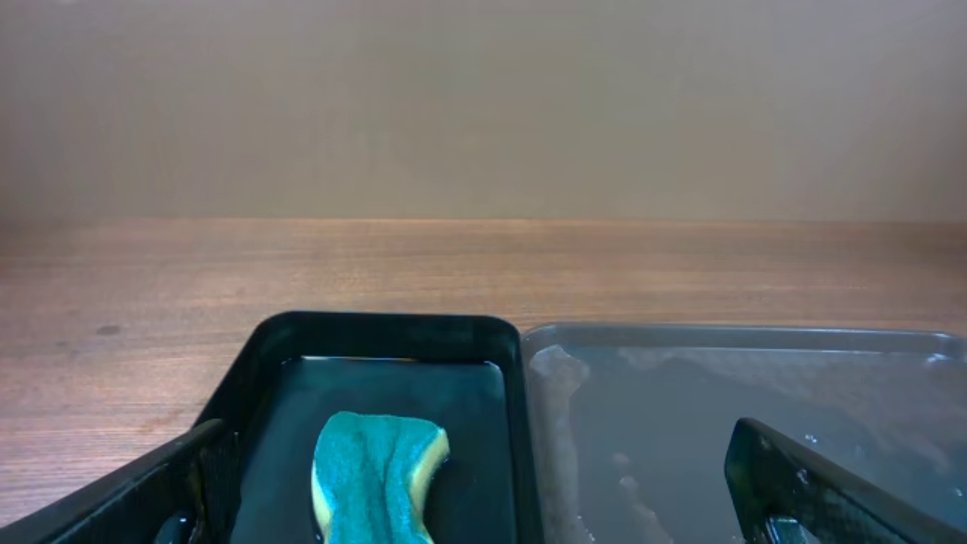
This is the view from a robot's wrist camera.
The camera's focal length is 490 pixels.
Relative to the fingertips, the closer of the black tray at [428, 367] and the sponge is the sponge.
